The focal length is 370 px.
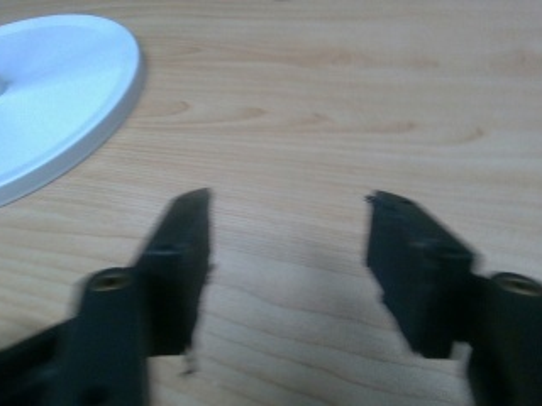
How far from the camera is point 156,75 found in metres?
0.259

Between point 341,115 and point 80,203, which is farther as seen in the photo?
point 341,115

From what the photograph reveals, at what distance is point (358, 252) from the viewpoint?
160 mm

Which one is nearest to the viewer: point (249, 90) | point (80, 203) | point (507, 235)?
point (507, 235)

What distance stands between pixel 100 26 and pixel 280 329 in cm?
27.4

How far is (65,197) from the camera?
19.6 centimetres

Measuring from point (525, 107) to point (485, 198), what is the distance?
0.232 feet

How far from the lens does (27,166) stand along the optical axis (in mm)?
197

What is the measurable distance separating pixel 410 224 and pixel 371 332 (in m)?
0.073

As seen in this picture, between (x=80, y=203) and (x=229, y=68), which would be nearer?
(x=80, y=203)

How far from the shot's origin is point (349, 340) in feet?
0.456

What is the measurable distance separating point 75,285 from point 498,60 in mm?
267

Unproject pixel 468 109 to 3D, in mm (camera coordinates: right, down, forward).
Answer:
(108, -52, 206)

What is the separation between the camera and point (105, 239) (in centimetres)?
17.7

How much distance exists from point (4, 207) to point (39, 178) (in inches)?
0.99

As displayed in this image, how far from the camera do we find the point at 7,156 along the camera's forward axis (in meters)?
0.208

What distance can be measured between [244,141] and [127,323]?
0.160 metres

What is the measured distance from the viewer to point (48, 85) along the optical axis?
0.247m

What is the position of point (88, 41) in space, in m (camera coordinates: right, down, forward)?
(-0.140, -0.125, 0.275)

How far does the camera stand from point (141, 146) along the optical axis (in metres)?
0.214

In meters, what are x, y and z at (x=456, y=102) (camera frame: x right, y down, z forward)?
(0.103, -0.056, 0.210)

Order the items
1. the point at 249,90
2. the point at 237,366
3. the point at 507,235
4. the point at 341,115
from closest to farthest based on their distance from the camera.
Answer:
the point at 237,366 → the point at 507,235 → the point at 341,115 → the point at 249,90
